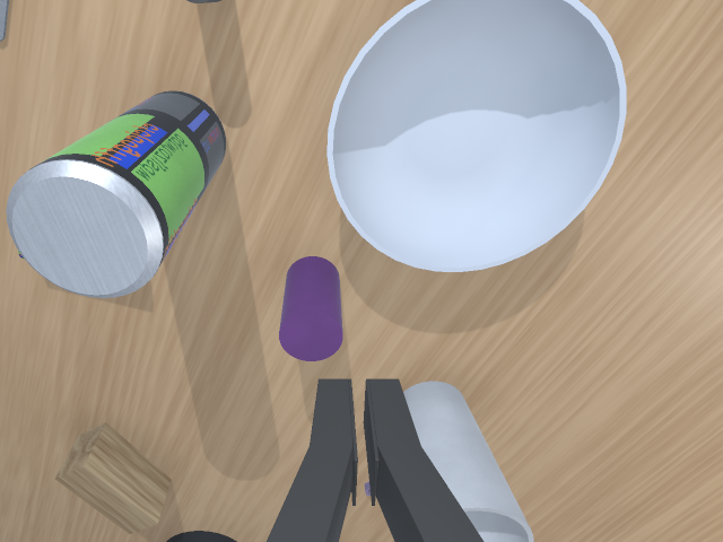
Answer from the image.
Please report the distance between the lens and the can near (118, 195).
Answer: 5.7 inches
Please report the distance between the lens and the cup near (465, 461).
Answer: 12.0 inches
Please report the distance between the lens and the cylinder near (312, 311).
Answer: 10.2 inches
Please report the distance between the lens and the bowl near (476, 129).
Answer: 10.8 inches
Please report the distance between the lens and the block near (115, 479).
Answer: 14.4 inches
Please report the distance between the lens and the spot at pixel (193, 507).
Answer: 17.5 inches
